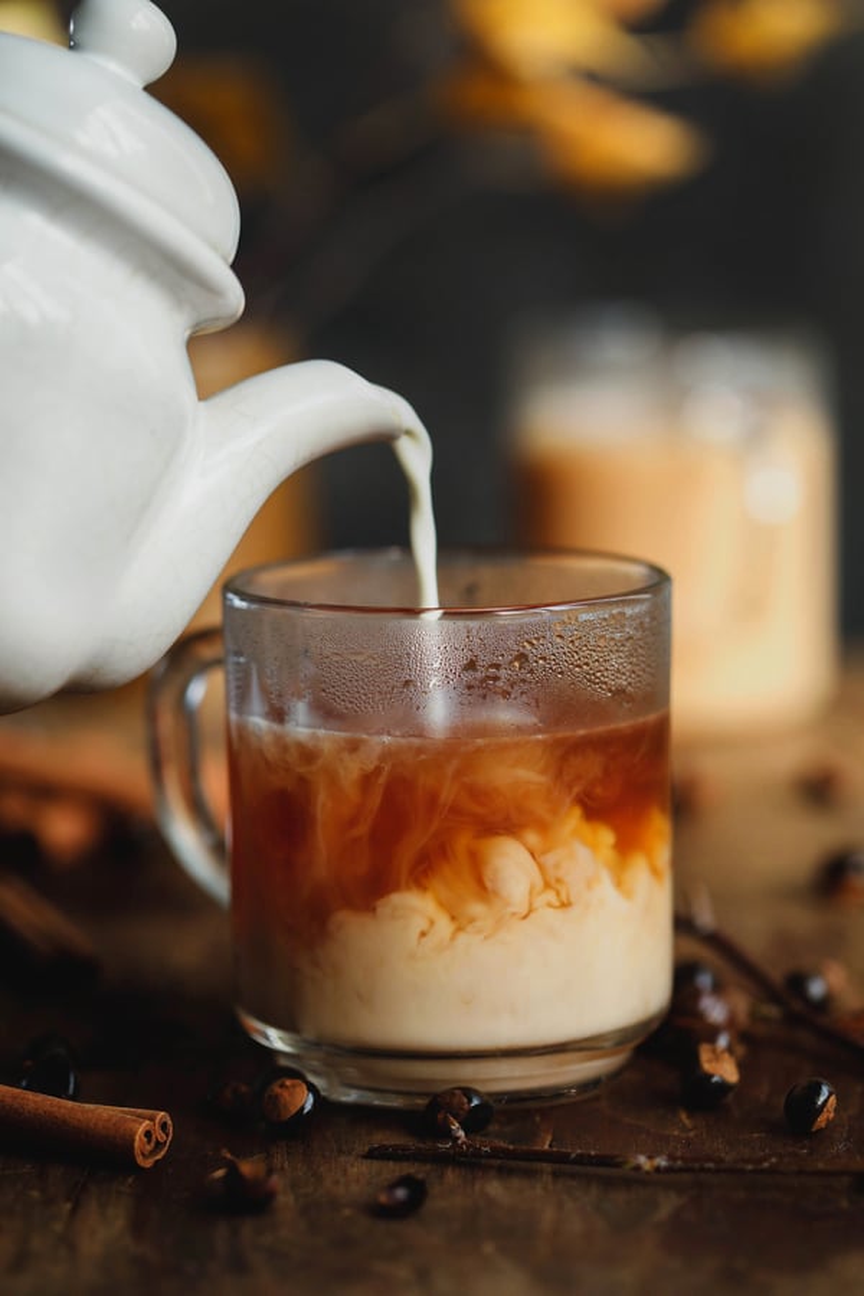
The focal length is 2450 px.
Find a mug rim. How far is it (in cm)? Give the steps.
Position in the image: (447, 558)
Endpoints: (222, 588), (671, 579)
Span in the image = sqrt((671 - 222)^2 + (588 - 579)^2) = 449 px
Physical span ≈ 7.7 cm
Distance = focal length * physical span / span in the image = 2450 * 7.7 / 449 = 42.0 cm
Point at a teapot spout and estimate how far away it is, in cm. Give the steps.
Position in the image: (238, 493)
Endpoints: (74, 683), (356, 375)
Span in the image = sqrt((356 - 74)^2 + (683 - 375)^2) = 418 px
Physical span ≈ 6.6 cm
Distance = focal length * physical span / span in the image = 2450 * 6.6 / 418 = 38.7 cm
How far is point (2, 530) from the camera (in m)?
0.363
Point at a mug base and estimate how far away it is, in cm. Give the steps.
Position in the image: (454, 1069)
Endpoints: (244, 1028), (621, 1066)
Span in the image = sqrt((621 - 244)^2 + (1066 - 1028)^2) = 379 px
Physical span ≈ 6.2 cm
Distance = focal length * physical span / span in the image = 2450 * 6.2 / 379 = 40.1 cm
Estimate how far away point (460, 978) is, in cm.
39.1
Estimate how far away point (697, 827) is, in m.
0.583
